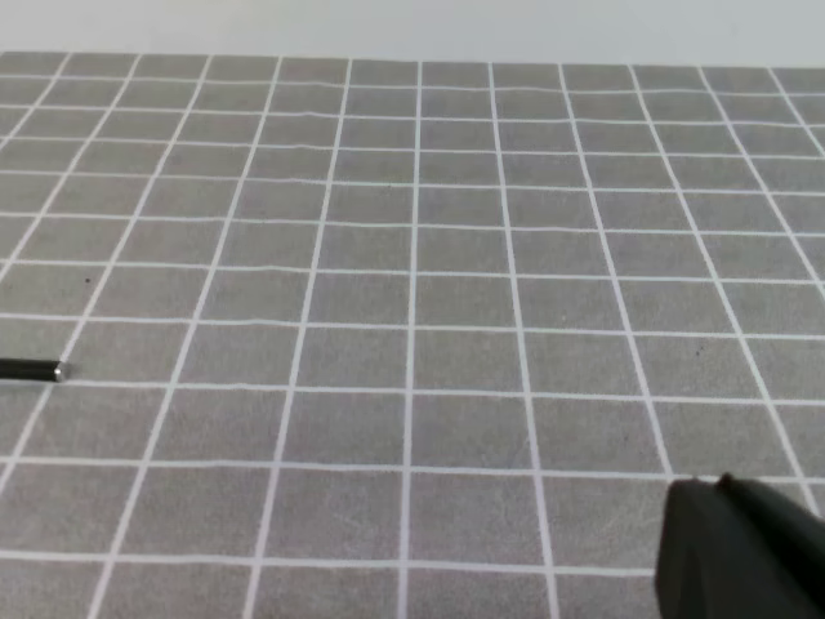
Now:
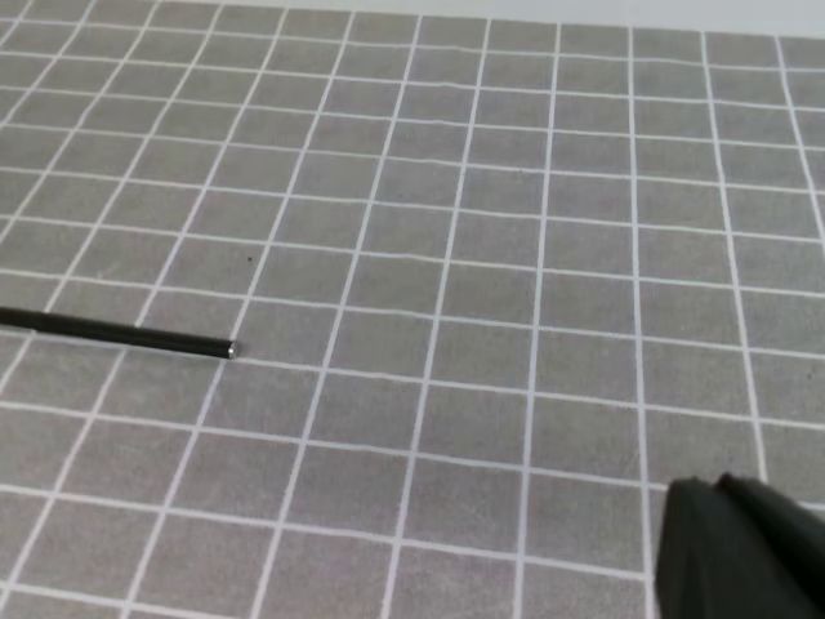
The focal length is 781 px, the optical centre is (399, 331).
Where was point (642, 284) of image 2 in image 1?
[520, 280]
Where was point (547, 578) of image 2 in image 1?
[435, 582]
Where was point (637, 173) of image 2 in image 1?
[506, 183]
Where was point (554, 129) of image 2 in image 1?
[421, 149]
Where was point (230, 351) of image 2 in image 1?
[56, 372]
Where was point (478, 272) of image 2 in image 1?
[347, 279]
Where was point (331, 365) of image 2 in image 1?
[181, 380]
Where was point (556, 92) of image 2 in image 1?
[421, 118]
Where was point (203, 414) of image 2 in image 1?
[21, 443]
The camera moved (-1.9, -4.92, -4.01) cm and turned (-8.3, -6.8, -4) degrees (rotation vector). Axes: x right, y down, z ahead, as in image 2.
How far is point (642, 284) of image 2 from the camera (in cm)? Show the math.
In image 1: (520, 280)
Lens distortion: small
With the camera's turn undone = (520, 280) rotated by (8.3, 6.8, 4) degrees = (628, 174)
Shift in y = 174 - 284 = -110 px
Pixels from centre = 174 - 331 = -157 px
Depth = (focal length * move down - pixels from centre * move ahead) / shift = (781 * (-4.92) - (-157) * (-4.01)) / (-110) = (-3842.52 - 629.57) / (-110) = -4472.09 / (-110) = 40.7 cm
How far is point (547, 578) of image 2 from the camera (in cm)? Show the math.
In image 1: (435, 582)
Lens distortion: small
With the camera's turn undone = (435, 582) rotated by (8.3, 6.8, 4) degrees = (513, 469)
Shift in y = 469 - 578 = -109 px
Pixels from centre = 469 - 331 = 138 px
Depth = (focal length * move down - pixels from centre * move ahead) / shift = (781 * (-4.92) - 138 * (-4.01)) / (-109) = (-3842.52 - (-553.38)) / (-109) = -3289.14 / (-109) = 30.2 cm
